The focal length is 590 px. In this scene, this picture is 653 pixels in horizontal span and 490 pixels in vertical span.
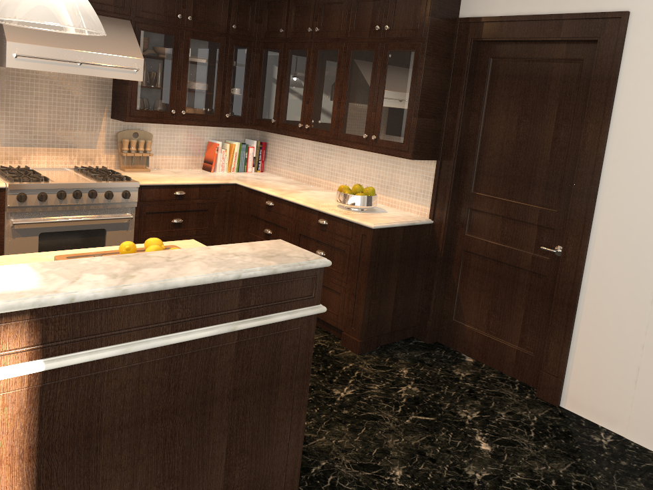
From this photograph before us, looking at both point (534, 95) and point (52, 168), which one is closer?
point (534, 95)

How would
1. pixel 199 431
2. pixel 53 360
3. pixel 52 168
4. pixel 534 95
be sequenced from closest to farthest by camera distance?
1. pixel 53 360
2. pixel 199 431
3. pixel 534 95
4. pixel 52 168

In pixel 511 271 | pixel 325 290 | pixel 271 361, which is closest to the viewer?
pixel 271 361

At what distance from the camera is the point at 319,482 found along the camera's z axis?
2747mm

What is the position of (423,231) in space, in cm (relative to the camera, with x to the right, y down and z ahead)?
(70, -10, 427)

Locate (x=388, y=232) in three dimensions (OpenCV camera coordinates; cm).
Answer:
(42, -9, 400)

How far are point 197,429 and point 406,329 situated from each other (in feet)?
8.49

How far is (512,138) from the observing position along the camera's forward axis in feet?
12.6

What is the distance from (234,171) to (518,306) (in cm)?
289

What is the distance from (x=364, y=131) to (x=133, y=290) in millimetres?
2877

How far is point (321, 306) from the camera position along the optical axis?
2.29 meters

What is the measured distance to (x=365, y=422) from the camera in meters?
3.27

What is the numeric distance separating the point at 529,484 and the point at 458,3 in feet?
9.70

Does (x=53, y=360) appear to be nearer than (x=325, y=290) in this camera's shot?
Yes

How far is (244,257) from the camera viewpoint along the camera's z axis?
2149 mm

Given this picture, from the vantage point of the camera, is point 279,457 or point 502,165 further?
point 502,165

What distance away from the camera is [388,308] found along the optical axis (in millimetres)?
4216

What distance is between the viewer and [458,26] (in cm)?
394

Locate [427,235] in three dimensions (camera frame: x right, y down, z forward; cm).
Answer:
(74, -7, 430)

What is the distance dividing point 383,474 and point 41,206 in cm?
287

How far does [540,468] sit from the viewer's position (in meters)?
3.04

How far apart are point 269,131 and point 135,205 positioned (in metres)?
1.38

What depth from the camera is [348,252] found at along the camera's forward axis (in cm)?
411
